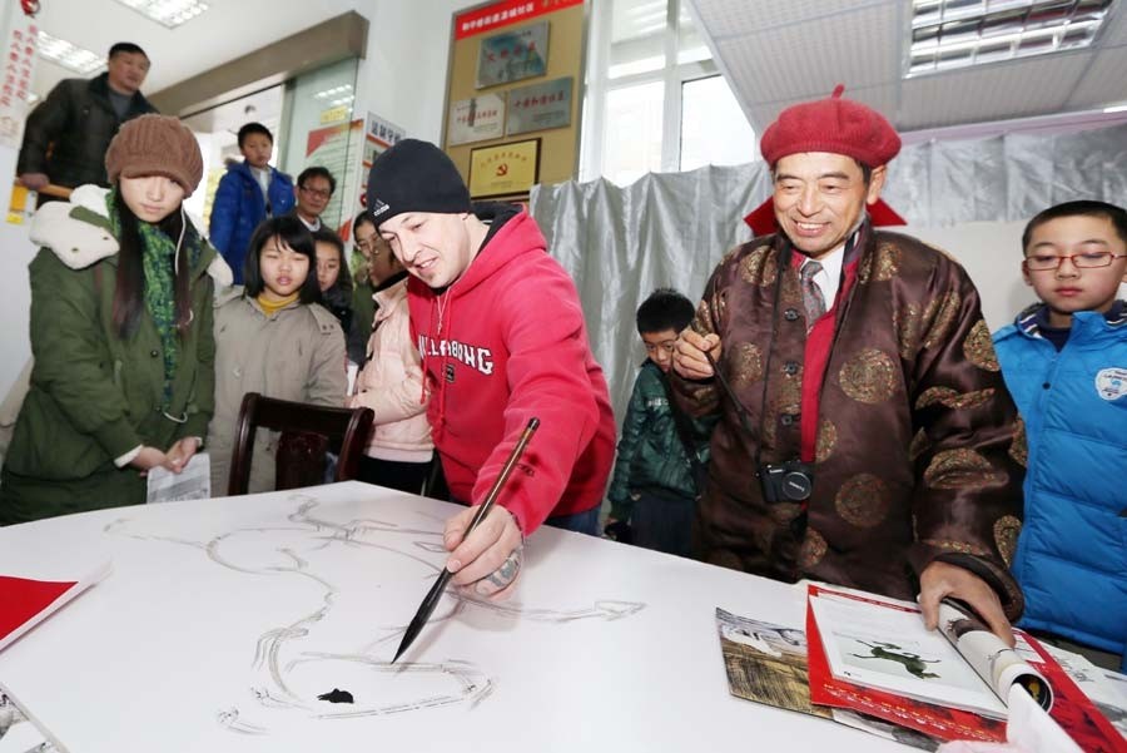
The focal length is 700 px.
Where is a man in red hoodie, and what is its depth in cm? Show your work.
Location: (495, 361)
Edge pixels: (427, 143), (510, 590)
Apparent span = √((510 - 427)² + (590 - 143)²) = 455 px
Real span ≈ 71.3 cm
Distance = focal length · real span / apparent span = 700 · 71.3 / 455 = 109.7 cm
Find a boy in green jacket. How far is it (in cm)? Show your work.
Location: (659, 441)
Edge pixels: (654, 549), (664, 288)
Apparent span = √((664 - 654)² + (549 - 288)²) = 261 px
Real span ≈ 84.3 cm
Distance = focal length · real span / apparent span = 700 · 84.3 / 261 = 226.1 cm
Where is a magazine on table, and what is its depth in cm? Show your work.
Location: (924, 652)
Edge pixels: (814, 617), (1052, 692)
Apparent span = √((1052 - 814)² + (692 - 617)²) = 250 px
Real span ≈ 26.7 cm
Distance = focal length · real span / apparent span = 700 · 26.7 / 250 = 74.8 cm
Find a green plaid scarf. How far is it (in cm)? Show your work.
Location: (160, 283)
Edge pixels: (115, 193), (165, 406)
Apparent span = √((165 - 115)² + (406 - 193)²) = 219 px
Real span ≈ 52.2 cm
Distance = focal length · real span / apparent span = 700 · 52.2 / 219 = 166.8 cm
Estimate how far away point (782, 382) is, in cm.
111.8
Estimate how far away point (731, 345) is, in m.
1.187
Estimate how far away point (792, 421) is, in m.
1.103
